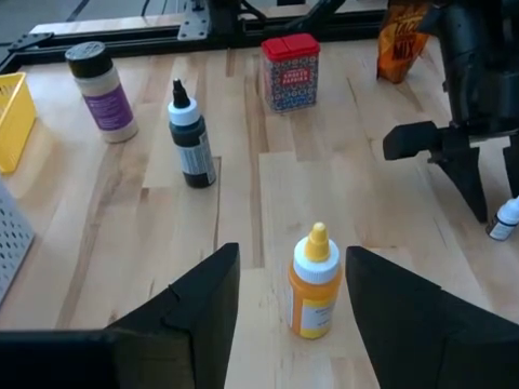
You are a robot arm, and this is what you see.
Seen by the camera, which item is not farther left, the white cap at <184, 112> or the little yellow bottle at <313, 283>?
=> the little yellow bottle
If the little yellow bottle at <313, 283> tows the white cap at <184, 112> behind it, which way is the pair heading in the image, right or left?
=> right
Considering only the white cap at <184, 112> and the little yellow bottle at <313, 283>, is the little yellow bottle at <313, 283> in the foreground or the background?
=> the foreground
